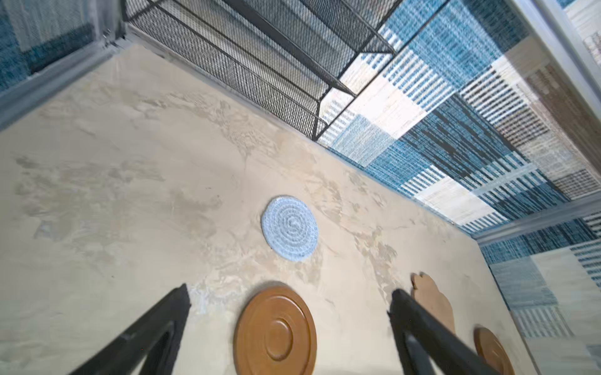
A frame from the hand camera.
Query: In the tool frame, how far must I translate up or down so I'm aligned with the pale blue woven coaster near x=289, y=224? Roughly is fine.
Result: The gripper should go 13 centimeters down.
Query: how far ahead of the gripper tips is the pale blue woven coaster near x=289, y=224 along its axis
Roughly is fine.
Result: 22 centimeters ahead.
